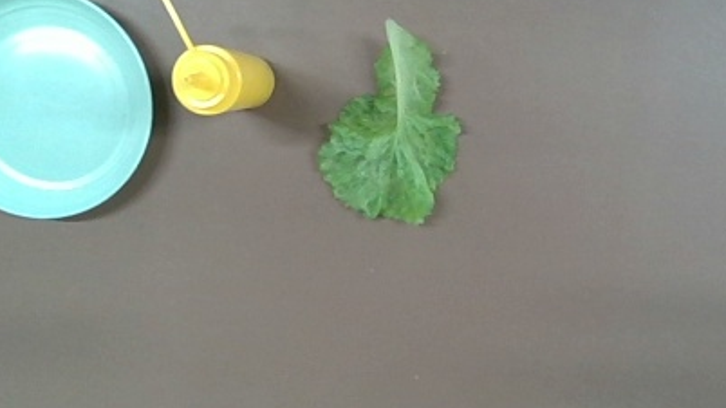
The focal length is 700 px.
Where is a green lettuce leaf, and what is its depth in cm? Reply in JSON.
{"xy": [387, 156], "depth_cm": 60.6}
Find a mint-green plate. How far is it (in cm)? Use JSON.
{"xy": [35, 92], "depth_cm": 61.0}
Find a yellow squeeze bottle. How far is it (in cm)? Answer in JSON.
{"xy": [219, 80], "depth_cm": 46.6}
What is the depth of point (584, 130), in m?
0.62
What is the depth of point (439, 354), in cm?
64.8
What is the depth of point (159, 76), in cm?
61.5
